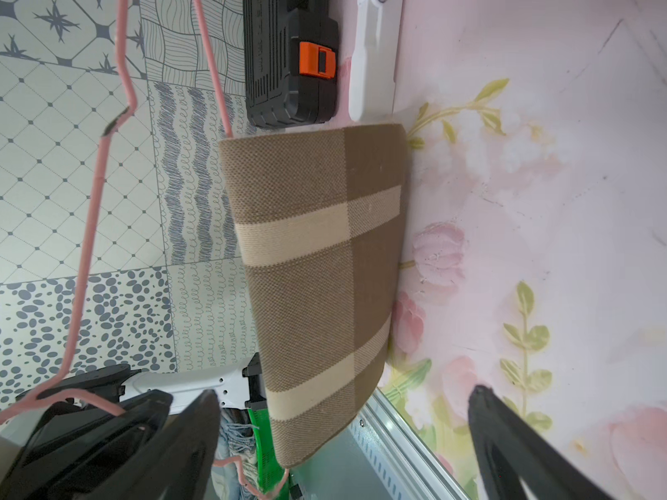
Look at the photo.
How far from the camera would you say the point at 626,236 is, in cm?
16.9cm

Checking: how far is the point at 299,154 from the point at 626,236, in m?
0.221m

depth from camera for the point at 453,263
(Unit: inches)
11.0in

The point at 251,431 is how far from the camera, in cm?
72.8cm

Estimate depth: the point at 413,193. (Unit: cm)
31.8cm

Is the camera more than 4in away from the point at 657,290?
yes

